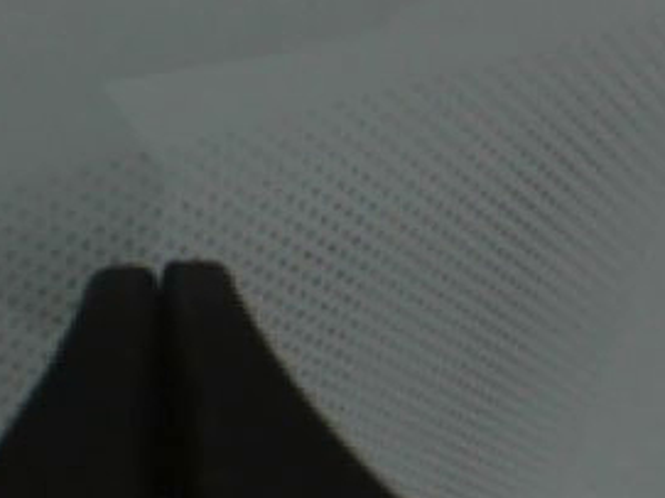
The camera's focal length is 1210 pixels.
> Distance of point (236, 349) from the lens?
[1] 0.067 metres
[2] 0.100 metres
2
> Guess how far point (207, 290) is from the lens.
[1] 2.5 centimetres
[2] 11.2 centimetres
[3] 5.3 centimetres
2
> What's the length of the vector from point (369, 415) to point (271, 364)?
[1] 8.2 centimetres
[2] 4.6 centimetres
1
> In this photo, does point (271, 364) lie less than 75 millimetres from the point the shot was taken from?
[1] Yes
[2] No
2
